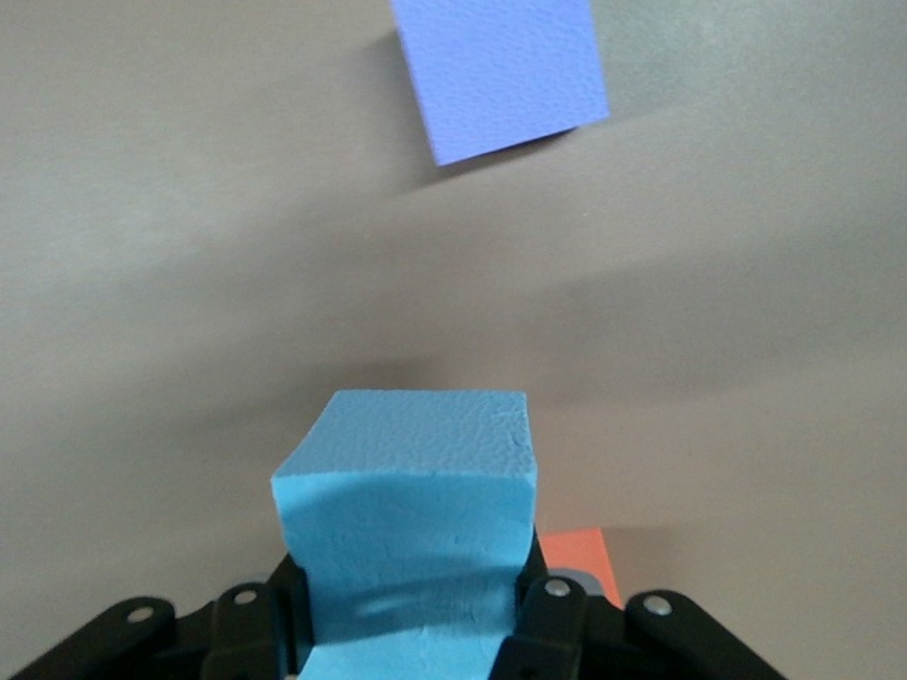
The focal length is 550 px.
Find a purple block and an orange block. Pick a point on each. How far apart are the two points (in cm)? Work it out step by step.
Purple block: pixel (499, 67), depth ≈ 17.7 cm
Orange block: pixel (584, 557), depth ≈ 29.2 cm
Gap across the image ≈ 21.2 cm
Depth gap = 29.2 − 17.7 = 11.5 cm
Straight-line distance = √(gap across the image² + depth gap²) = √(21.2² + 11.5²) = 24.1 cm
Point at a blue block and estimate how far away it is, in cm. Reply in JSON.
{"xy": [407, 537], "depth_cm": 11.8}
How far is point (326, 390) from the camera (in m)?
0.289
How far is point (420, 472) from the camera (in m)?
0.113
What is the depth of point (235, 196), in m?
0.257
